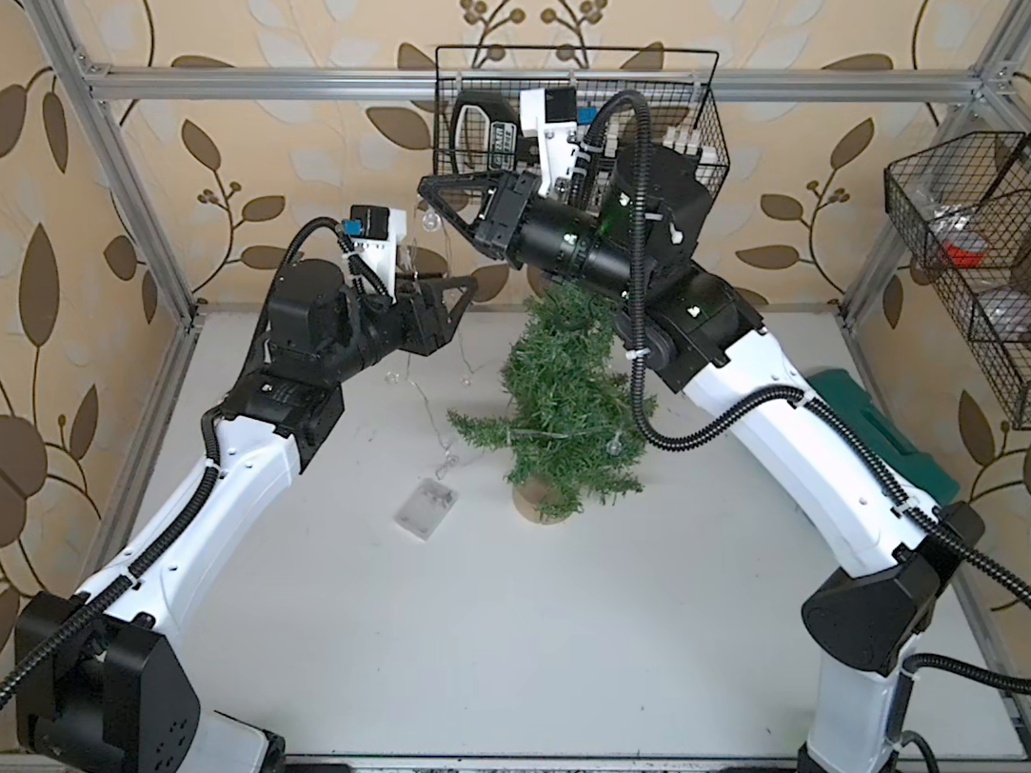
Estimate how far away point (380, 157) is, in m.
1.027
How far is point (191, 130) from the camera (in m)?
1.012
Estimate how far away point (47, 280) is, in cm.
91.6
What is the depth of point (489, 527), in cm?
97.0
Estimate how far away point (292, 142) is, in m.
1.028
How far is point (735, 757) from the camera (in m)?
0.789
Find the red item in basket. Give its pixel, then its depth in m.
(964, 258), 0.836 m
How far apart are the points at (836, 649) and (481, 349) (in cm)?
49.8
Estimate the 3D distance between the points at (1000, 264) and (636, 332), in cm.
62.6
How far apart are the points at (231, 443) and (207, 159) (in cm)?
67.0
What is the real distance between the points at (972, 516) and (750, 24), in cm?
68.1
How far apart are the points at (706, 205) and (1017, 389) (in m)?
0.404
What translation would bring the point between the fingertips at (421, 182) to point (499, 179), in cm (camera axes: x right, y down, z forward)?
6.6, 0.7, -3.3
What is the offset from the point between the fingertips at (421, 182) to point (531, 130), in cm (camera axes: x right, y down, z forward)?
9.2, -3.2, -3.3
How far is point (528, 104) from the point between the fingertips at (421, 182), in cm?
11.0
